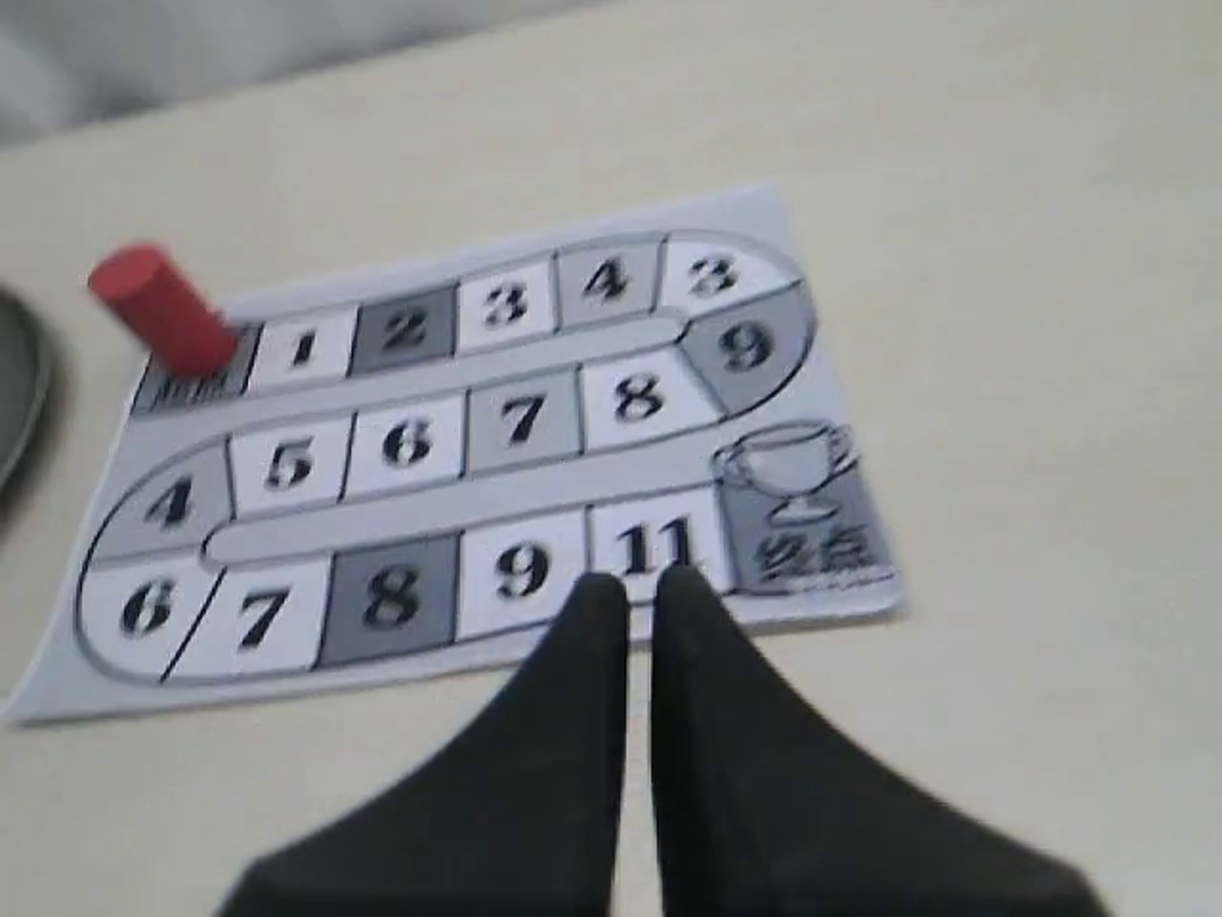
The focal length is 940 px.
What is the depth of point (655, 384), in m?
0.357
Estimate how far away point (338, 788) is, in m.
0.283
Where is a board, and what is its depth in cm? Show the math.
Location: (478, 440)
Endpoints: (97, 497), (842, 398)
Span in pixels = sqrt((842 - 97)**2 + (497 - 398)**2) = 752 px
Actual span ~ 29.4 cm
Distance = focal length * actual span / span in pixels = 940 * 29.4 / 752 = 36.8 cm
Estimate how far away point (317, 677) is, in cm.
30.6
